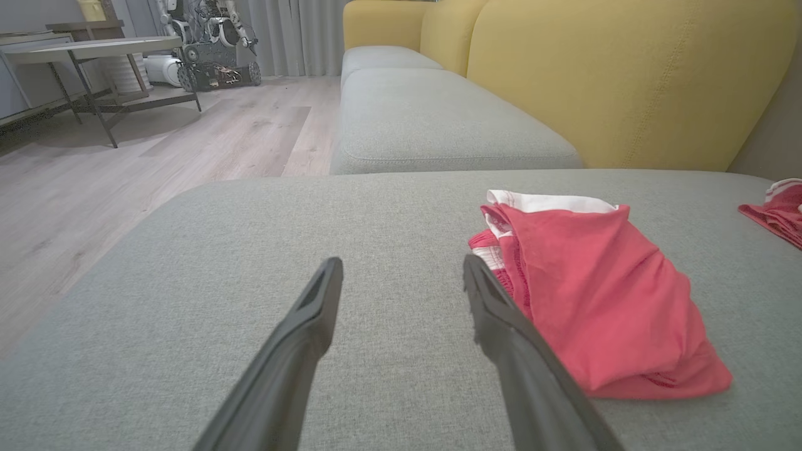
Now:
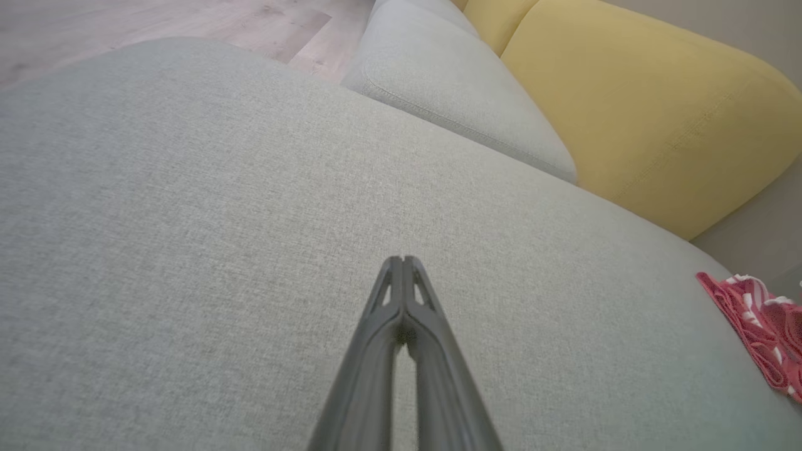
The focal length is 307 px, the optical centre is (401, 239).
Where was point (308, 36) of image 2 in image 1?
[296, 132]
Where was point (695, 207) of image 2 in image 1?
[715, 135]
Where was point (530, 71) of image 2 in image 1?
[497, 77]
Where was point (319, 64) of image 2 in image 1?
[313, 151]
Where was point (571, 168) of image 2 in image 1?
[569, 150]
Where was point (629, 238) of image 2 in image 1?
[646, 202]
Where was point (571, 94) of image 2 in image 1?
[541, 82]
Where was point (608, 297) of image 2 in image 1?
hidden
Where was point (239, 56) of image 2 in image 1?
[232, 191]
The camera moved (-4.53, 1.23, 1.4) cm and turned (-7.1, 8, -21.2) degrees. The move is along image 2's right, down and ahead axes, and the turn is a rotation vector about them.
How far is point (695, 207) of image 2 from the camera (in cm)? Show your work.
Match in image 1: (715, 135)
Lens distortion: too large to triangulate
Depth by eye ≈ 64.8 cm
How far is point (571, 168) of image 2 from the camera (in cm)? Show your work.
Match in image 1: (569, 150)
Lens distortion: small
Without the rotation = (569, 150) rotated by (7.1, -8, 21.2) degrees = (548, 174)
Parallax in x = 548 - 571 = -23 px
Pixels from centre = 548 - 401 = 147 px
Depth = (focal length × move right - pixels from centre × move ahead) / parallax = (307 × (-4.53) - 147 × 1.4) / (-23) = (-1390.71 - 205.8) / (-23) = -1596.51 / (-23) = 69.4 cm
